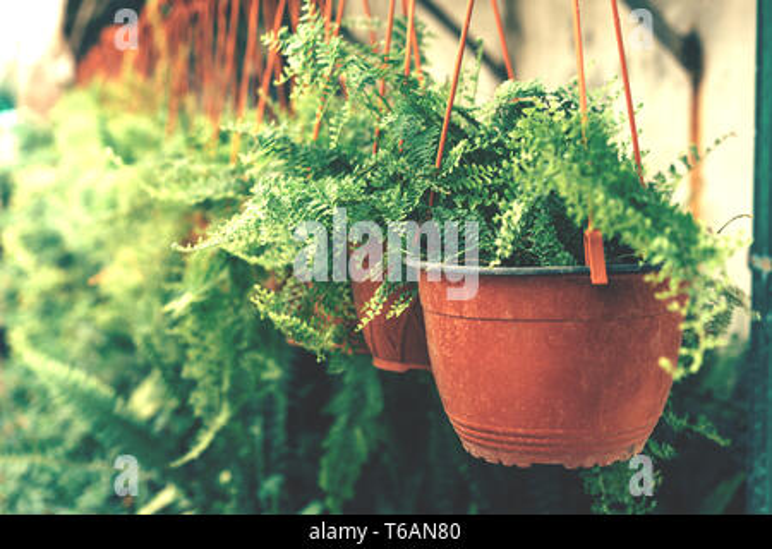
What depth would a depth sensor at the camera report for the pot rim at pixel <529, 270>? Report lengths in cm. 84.4 centimeters
Using depth, how far is the terracotta hanging pot at pixel <551, 362> from the spot at <577, 428>? Report lengths in cm. 6.7 centimeters
Am I right that the terracotta hanging pot at pixel <551, 362> is closer to the camera than the spot at <325, 313>, or not? Yes or no? yes
Give me the depth of the spot at <426, 144>. Report lengths in cm. 97.2 centimeters
If I'm looking through this camera, how far away is the spot at <577, 428>? Report lengths in cm. 87.2 centimeters
Length of the straight line joining the spot at <541, 410> and the pot rim at pixel <529, 270>? Report lengths in cm. 13.5 centimeters
How far from the camera would you say the spot at <541, 410> is? Report lengths in cm. 87.5 centimeters
